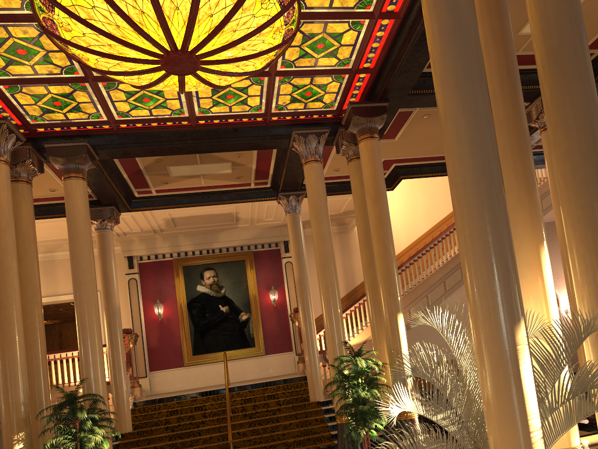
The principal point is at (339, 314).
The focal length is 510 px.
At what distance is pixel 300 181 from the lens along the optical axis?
11.4 m

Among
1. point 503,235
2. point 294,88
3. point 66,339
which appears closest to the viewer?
point 503,235

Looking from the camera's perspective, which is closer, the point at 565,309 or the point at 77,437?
the point at 77,437

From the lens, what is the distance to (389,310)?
809 centimetres

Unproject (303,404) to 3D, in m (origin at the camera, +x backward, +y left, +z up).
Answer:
(-11.59, 0.77, -2.03)

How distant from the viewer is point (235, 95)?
797 cm

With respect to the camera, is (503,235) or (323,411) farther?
(323,411)

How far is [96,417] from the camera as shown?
7.01 meters

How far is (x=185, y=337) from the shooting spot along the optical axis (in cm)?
1599

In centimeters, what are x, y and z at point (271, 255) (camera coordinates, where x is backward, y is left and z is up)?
(-1683, 227, 196)

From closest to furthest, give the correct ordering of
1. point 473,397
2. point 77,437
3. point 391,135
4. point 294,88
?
1. point 473,397
2. point 77,437
3. point 294,88
4. point 391,135

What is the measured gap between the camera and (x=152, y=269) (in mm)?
16053

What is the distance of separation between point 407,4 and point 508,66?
108 inches

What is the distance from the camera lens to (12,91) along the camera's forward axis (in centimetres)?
703

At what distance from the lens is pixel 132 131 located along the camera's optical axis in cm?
853

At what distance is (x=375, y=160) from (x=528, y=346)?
18.8 ft

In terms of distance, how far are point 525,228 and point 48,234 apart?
13.6 metres

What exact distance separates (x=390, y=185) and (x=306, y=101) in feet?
16.2

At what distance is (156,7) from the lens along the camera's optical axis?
5175 mm

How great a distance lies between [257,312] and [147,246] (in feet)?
13.0

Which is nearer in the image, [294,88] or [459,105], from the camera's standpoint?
[459,105]

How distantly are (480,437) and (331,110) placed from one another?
696 cm

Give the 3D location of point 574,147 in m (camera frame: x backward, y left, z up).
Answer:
(-3.48, -1.60, 1.15)
